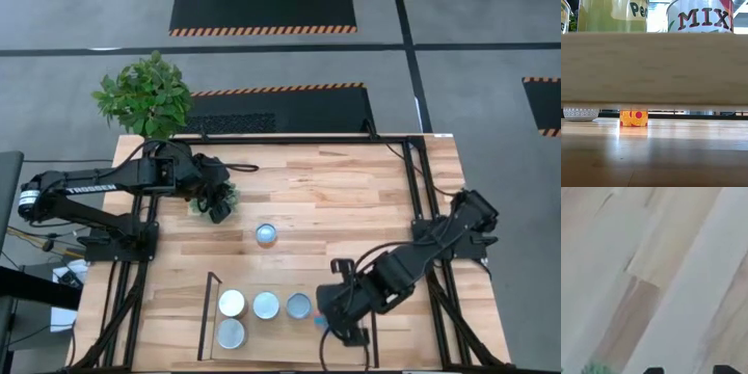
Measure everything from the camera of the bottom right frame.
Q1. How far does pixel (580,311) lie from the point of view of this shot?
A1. 34 centimeters

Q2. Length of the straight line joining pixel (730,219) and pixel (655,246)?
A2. 7 centimeters

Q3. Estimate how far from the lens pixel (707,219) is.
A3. 37 centimeters

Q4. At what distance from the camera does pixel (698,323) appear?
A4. 33 centimeters

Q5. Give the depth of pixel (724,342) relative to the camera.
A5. 33 centimeters

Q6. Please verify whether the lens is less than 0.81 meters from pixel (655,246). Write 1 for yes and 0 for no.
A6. 1

